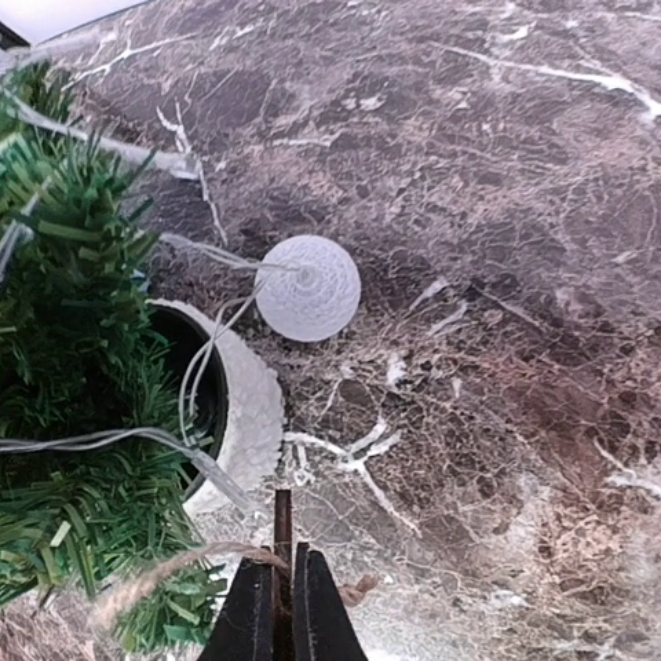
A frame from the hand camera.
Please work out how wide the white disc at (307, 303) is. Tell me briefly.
The estimated width of the white disc at (307, 303) is 0.047 m.
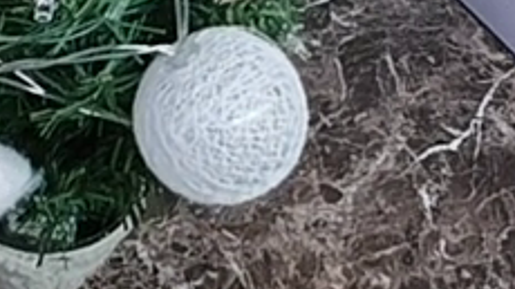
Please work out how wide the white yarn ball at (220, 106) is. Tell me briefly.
The estimated width of the white yarn ball at (220, 106) is 0.048 m.
